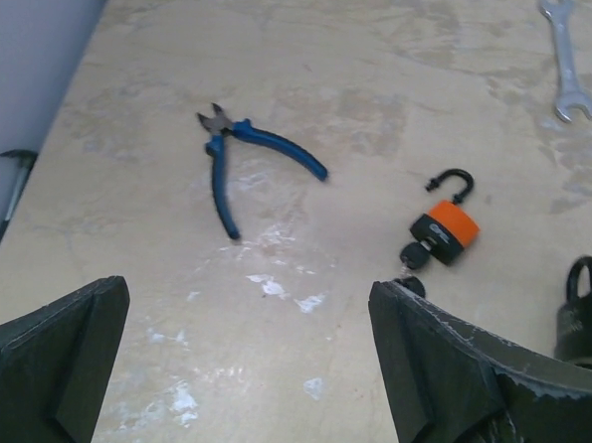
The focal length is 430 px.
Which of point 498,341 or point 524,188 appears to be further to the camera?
point 524,188

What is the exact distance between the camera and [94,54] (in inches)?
20.36

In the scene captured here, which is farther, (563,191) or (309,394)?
(563,191)

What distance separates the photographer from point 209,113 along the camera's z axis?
0.468 m

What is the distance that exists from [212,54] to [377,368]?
39.0cm

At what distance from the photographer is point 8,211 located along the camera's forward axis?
0.455m

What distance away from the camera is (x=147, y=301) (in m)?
0.389

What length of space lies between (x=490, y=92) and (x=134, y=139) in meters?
0.382

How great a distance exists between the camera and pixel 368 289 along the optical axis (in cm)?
38.2

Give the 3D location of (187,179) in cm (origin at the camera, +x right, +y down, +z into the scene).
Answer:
(-11.3, -4.4, 43.7)

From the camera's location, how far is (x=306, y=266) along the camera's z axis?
0.393 meters

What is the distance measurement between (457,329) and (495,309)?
30.5cm

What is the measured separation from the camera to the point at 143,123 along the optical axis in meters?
0.469

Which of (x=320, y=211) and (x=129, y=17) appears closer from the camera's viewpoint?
(x=320, y=211)

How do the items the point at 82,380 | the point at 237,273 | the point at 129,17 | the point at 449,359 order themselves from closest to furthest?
the point at 449,359 < the point at 82,380 < the point at 237,273 < the point at 129,17

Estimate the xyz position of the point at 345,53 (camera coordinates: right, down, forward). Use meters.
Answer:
(0.056, -0.192, 0.489)

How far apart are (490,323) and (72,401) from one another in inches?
13.48

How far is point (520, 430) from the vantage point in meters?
0.064

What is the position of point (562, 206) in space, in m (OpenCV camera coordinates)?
(0.242, -0.014, 0.402)

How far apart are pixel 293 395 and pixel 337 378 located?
0.039m

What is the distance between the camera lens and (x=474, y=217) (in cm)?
40.3

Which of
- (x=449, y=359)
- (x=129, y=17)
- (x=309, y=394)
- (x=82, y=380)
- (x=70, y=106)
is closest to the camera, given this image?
(x=449, y=359)

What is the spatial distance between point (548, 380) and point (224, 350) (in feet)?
1.082
